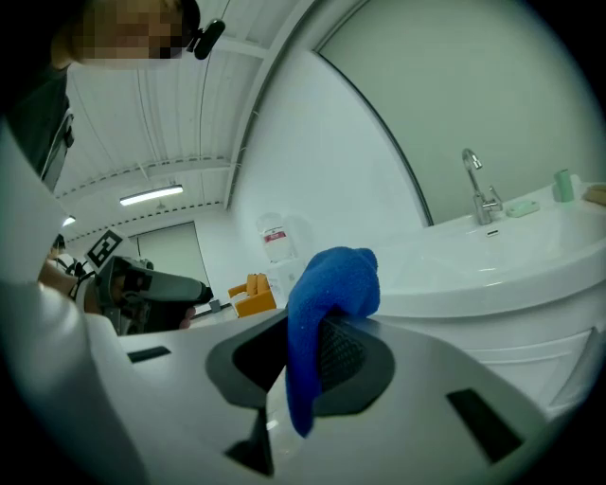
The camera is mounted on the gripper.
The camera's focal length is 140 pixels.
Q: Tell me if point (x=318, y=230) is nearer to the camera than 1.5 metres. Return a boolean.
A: True
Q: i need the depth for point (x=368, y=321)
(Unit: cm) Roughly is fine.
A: That's 8 centimetres.
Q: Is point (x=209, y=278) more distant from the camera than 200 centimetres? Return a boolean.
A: True
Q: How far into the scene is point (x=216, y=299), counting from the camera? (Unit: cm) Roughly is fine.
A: The camera is 328 centimetres from point (x=216, y=299).
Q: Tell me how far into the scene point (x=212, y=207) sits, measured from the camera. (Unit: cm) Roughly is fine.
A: I'd estimate 377 centimetres.
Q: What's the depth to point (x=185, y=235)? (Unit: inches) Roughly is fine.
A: 130 inches.
